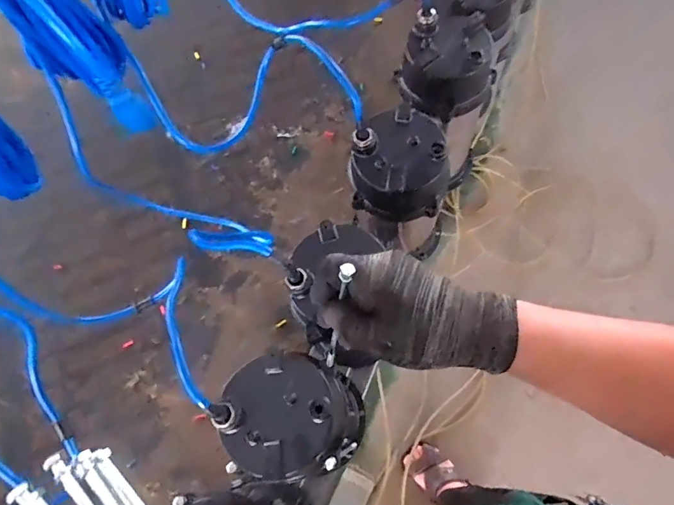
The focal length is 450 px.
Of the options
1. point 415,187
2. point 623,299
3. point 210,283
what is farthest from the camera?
point 623,299

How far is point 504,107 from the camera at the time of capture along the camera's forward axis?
6.598 ft

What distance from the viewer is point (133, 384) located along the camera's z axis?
0.697 metres

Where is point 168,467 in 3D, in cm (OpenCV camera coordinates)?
(-23.8, 30.8, 66.3)

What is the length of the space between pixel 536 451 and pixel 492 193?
0.880m

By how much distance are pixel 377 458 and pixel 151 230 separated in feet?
3.042

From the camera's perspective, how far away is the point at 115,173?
803 millimetres

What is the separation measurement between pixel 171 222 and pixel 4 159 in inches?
13.19

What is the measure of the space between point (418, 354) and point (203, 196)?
576mm

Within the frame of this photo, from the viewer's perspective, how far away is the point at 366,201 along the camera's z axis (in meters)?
0.546

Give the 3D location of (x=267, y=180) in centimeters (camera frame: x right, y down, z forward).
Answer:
(-12.1, -12.7, 80.7)

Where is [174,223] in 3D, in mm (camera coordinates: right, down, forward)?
(-267, -48, 766)

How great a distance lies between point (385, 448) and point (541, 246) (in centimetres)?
90.4

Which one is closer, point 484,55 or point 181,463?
point 484,55

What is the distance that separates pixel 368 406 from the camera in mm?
1316

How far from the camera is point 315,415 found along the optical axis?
0.420 meters

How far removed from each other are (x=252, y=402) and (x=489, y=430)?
1.123 meters

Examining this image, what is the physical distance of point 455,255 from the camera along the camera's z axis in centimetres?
155.2

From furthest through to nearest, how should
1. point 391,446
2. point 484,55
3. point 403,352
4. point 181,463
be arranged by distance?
1. point 391,446
2. point 181,463
3. point 484,55
4. point 403,352

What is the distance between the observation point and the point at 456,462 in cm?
139.6

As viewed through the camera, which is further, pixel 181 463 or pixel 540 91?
pixel 540 91

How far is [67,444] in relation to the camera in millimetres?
538

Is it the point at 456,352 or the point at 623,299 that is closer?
the point at 456,352
